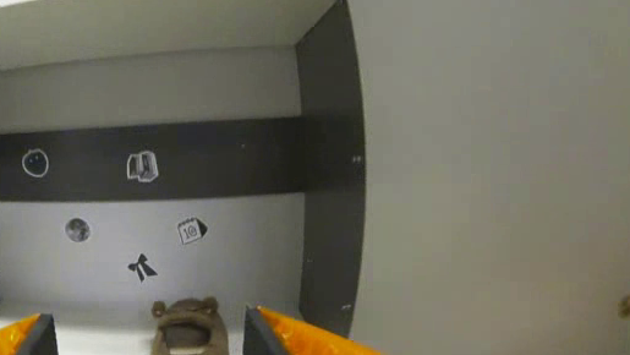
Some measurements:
What distance is the spot at pixel x=37, y=334 from the camera at?
A: 7 cm
B: 10 cm

B

How distant is the spot at pixel x=327, y=217 from the spot at pixel x=146, y=176?
A: 7 cm
B: 17 cm
C: 11 cm
D: 27 cm

D

Can you tell how far the spot at pixel x=348, y=298 is from the camera?
A: 24 cm
B: 37 cm

B

How far is the spot at pixel x=51, y=348 from where the picture was taken?
A: 4 cm
B: 6 cm
C: 20 cm
D: 11 cm

D

